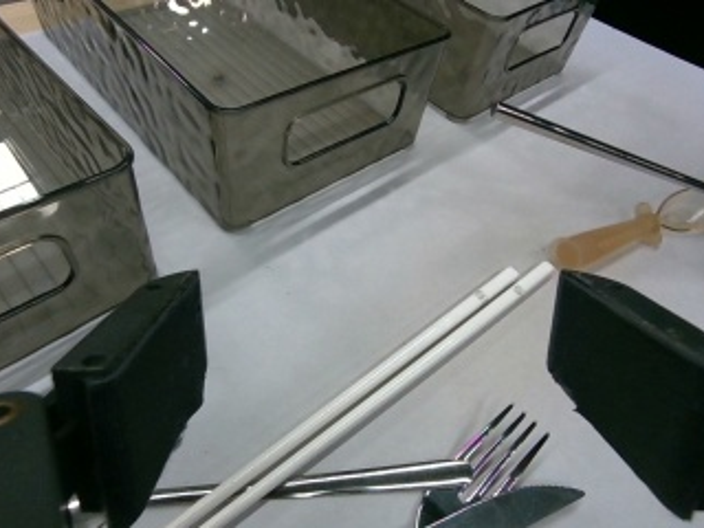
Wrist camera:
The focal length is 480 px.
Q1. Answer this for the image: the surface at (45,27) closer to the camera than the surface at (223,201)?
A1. No.

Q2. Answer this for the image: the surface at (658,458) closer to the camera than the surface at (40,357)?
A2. Yes.

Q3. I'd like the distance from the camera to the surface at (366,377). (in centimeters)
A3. The surface at (366,377) sits about 21.3 centimetres away.

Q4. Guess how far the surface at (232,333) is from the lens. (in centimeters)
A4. That's 21.7 centimetres.

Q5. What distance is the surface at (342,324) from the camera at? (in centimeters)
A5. I'd say 22.9 centimetres.

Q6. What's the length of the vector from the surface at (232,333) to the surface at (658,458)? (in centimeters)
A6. Roughly 17.6 centimetres in a straight line.

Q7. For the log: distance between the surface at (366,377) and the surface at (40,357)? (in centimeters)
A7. Close to 13.8 centimetres.

